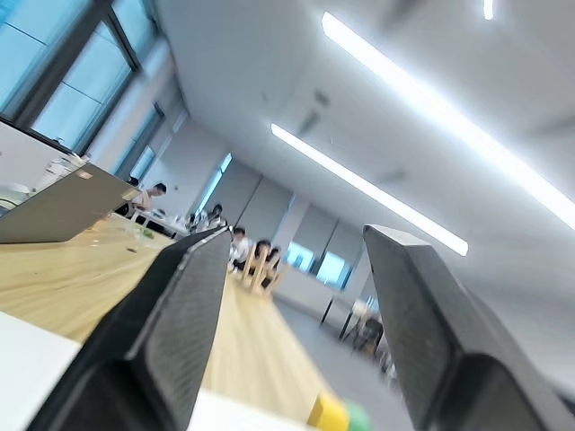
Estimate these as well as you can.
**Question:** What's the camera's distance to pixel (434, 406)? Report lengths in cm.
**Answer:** 6.0 cm

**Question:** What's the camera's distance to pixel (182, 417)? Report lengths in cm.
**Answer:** 6.8 cm

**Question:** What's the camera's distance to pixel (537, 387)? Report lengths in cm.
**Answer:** 4.6 cm

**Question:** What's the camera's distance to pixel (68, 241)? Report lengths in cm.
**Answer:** 84.7 cm

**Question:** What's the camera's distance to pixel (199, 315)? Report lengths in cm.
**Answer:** 7.7 cm

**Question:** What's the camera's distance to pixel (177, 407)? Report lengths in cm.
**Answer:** 6.6 cm

